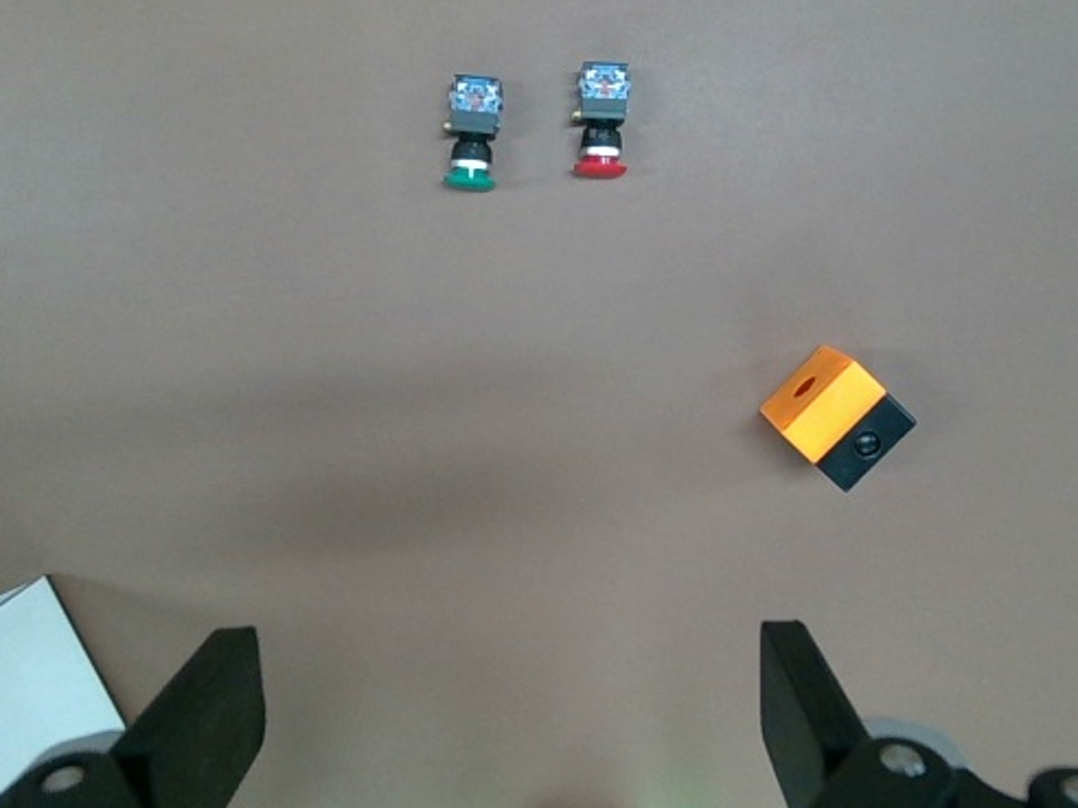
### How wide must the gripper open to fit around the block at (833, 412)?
0.090 meters

